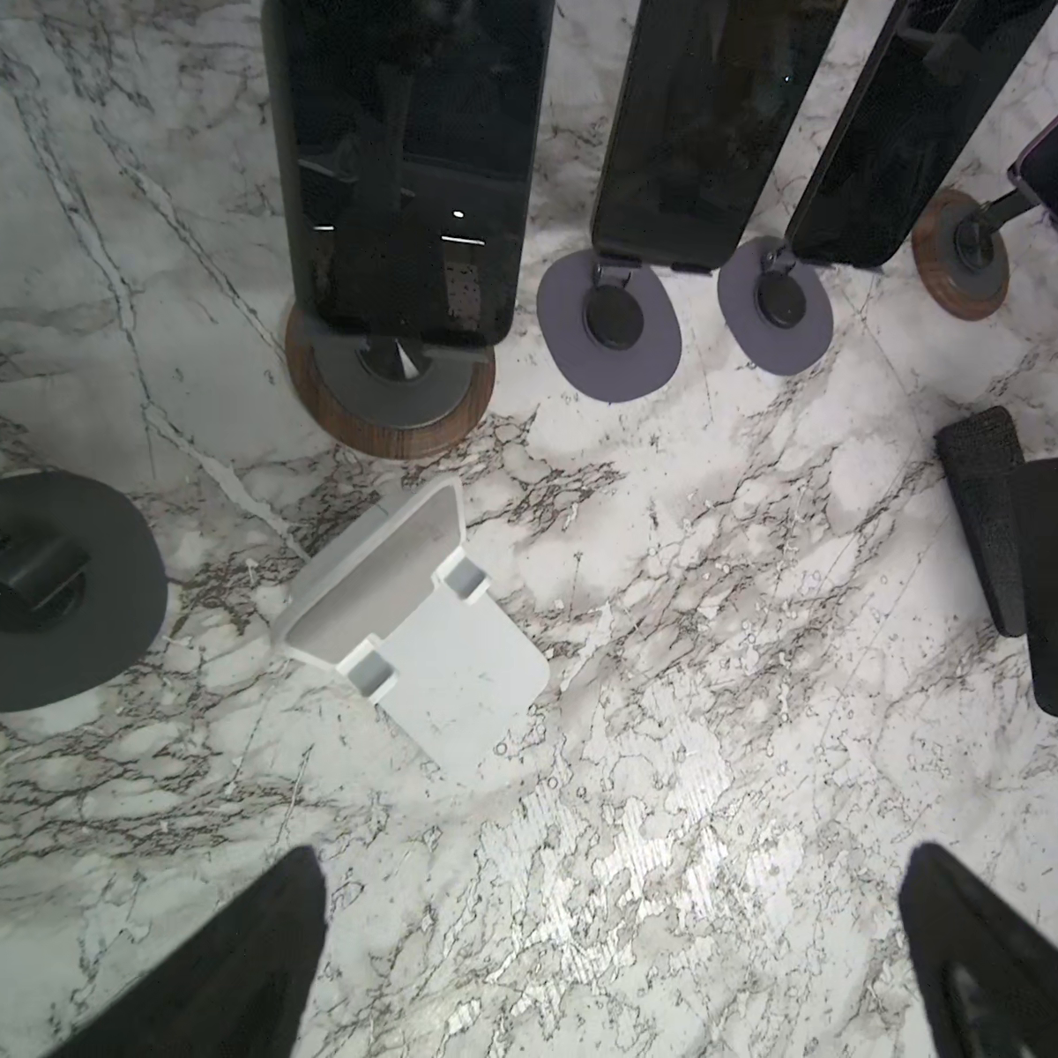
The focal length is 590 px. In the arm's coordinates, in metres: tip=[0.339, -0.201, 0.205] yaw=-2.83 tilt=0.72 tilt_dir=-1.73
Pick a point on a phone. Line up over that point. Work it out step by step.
Phone: pixel (724, 60)
Going straight down, the gripper lands at: (449, 728)
Error right in the image ≈ 0.071 m
Error up in the image ≈ 0.229 m
Image right, in the arm's axes = (cos(yaw), sin(yaw)) = (cos(-2.83), sin(-2.83)) = (-0.952, -0.307)
Image up, in the arm's axes = (-sin(yaw), cos(yaw)) = (0.307, -0.952)
Move = error right × image right + error up × image up = 0.071 × (-0.952, -0.307) + 0.229 × (0.307, -0.952) = (0.003, -0.240) m
New position = tip + move = (0.339, -0.201) + (0.003, -0.240) = (0.342, -0.441) m
Length of the move = √(0.003² + (-0.240)²) = 0.240 m
Lined up already (within 0.02 m)? 0.240 ≥ 0.02, so no
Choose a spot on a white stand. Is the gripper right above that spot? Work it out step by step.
White stand: pixel (448, 637)
Going straight down, the gripper lands at: (449, 728)
Error right in the image ≈ -0.002 m
Error up in the image ≈ 0.039 m
Image right, in the arm's axes = (cos(yaw), sin(yaw)) = (cos(-2.83), sin(-2.83)) = (-0.952, -0.307)
Image up, in the arm's axes = (-sin(yaw), cos(yaw)) = (0.307, -0.952)
Move = error right × image right + error up × image up = -0.002 × (-0.952, -0.307) + 0.039 × (0.307, -0.952) = (0.014, -0.037) m
New position = tip + move = (0.339, -0.201) + (0.014, -0.037) = (0.353, -0.238) m
Length of the move = √(0.014² + (-0.037)²) = 0.040 m
Lined up (within 0.02 m)? 0.040 ≥ 0.02, so no
